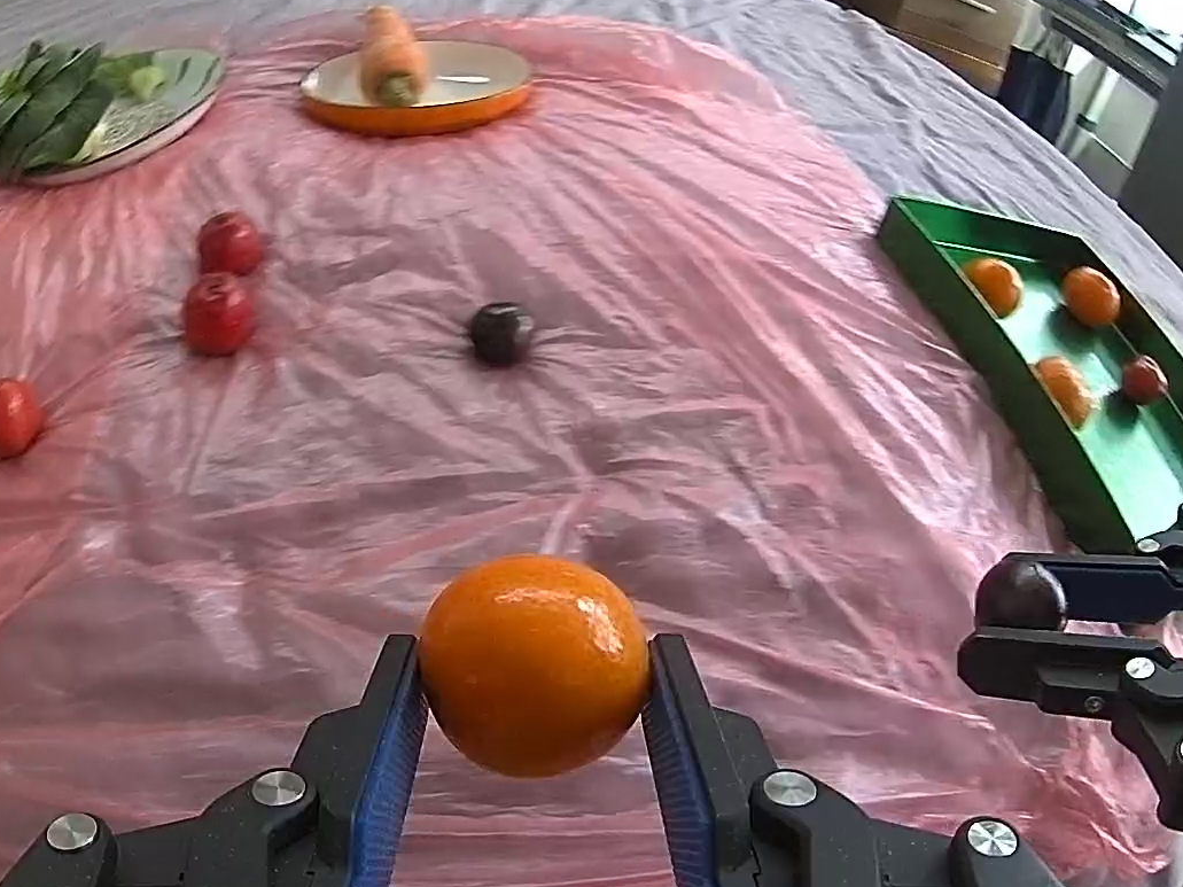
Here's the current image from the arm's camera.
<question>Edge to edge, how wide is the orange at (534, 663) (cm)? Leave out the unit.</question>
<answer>3.6</answer>
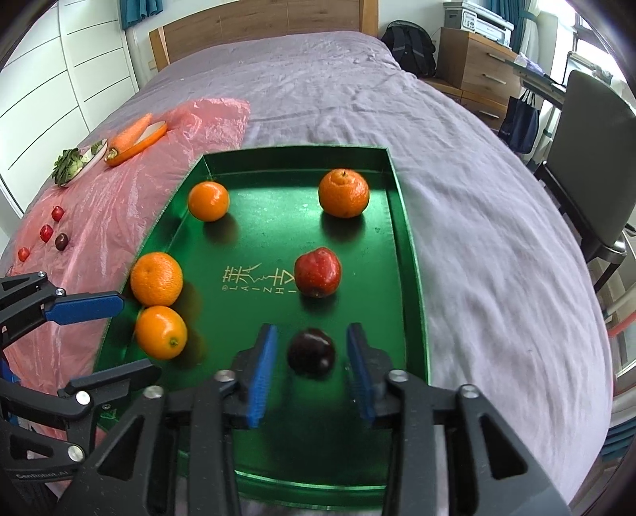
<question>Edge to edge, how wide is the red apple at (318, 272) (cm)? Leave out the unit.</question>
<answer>3.2</answer>
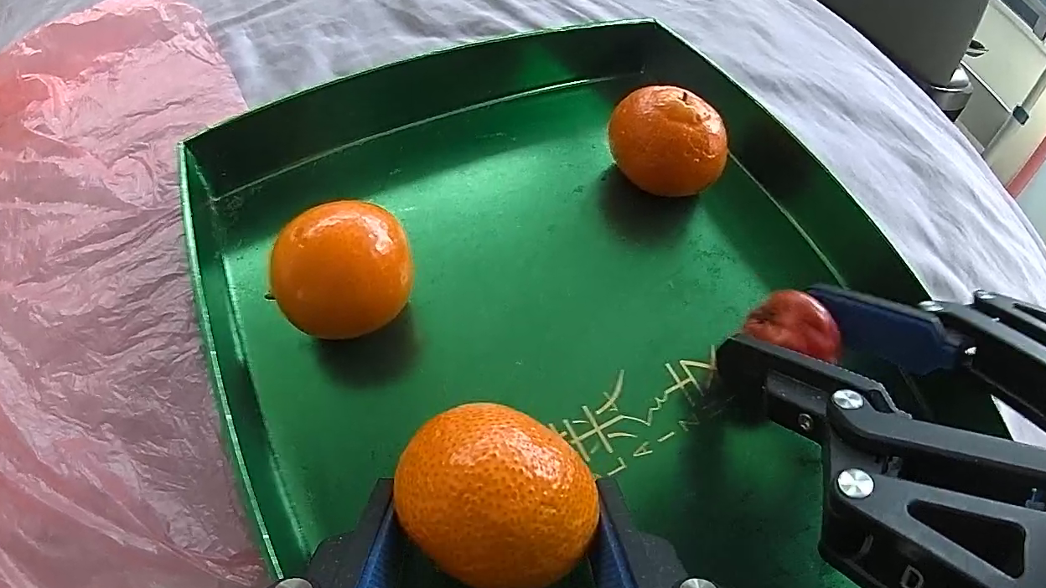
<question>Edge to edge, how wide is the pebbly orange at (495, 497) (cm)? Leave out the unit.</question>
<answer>4.2</answer>
